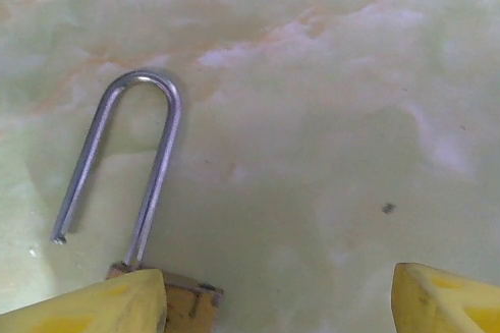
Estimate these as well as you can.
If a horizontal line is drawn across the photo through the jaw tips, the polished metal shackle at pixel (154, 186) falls above it.
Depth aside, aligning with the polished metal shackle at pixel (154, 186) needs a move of 4 centimeters to the left and 1 centimeter up.
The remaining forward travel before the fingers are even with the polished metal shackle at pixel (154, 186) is 3 centimeters.
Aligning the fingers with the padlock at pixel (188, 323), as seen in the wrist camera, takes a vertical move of 2 centimeters down.
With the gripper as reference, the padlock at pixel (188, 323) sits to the left.
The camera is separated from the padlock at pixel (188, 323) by 10 centimeters.
